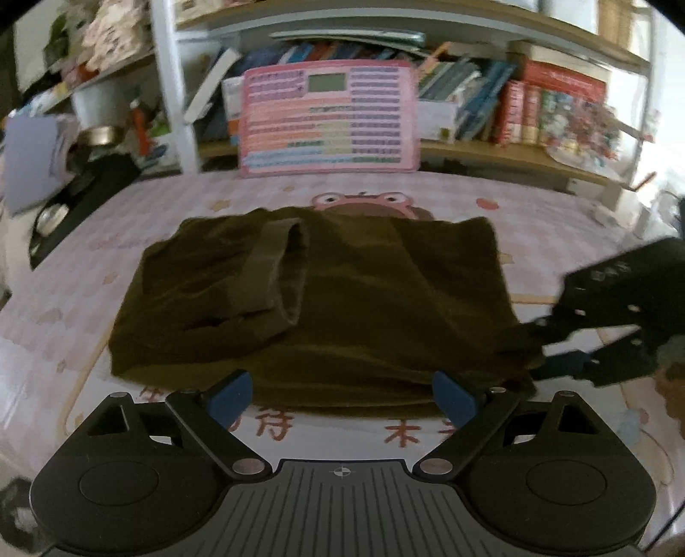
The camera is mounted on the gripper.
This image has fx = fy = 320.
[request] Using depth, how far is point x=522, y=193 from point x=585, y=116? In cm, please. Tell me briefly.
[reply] Straight line: 23.7 cm.
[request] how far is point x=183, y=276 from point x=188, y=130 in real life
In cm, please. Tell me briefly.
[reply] Straight line: 45.7 cm.
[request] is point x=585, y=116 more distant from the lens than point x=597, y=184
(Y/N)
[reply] N.
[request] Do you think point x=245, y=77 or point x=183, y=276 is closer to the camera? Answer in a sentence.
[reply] The closer one is point x=183, y=276.
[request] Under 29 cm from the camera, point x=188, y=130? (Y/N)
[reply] N.
